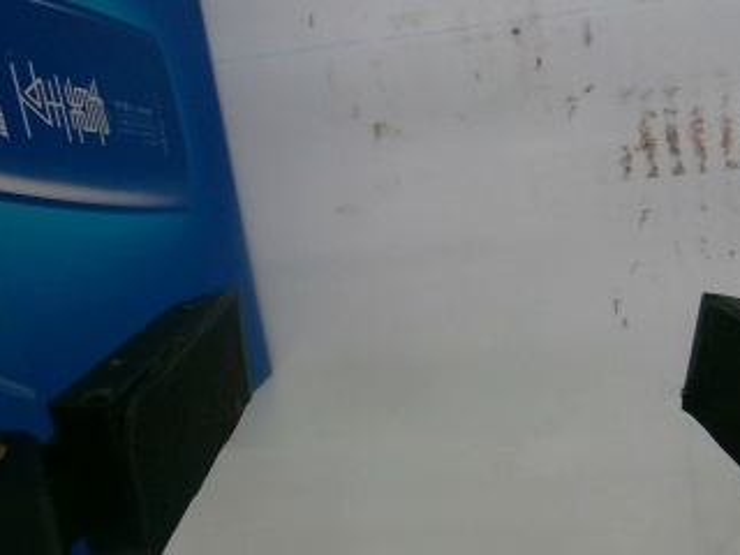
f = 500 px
Q: Please report the distance between the lens and pixel (373,317). [cm] Answer in a sentence.
A: The distance from the camera to pixel (373,317) is 26.0 cm.
Q: So how far away from us is pixel (542,274) in this picture? [cm] Answer in a sentence.
A: The range from the camera to pixel (542,274) is 24.1 cm.
Q: Would you say pixel (237,202) sits under 10 cm away from the camera? (yes/no)
A: no
Q: I want to know how far pixel (63,213) is from the camera. [cm] Answer in a sentence.
A: From where the picture was taken, pixel (63,213) is about 14.7 cm away.
Q: What is the distance between the camera and pixel (560,58)? [cm] Answer in a sentence.
A: The distance between the camera and pixel (560,58) comes out to 22.0 cm.
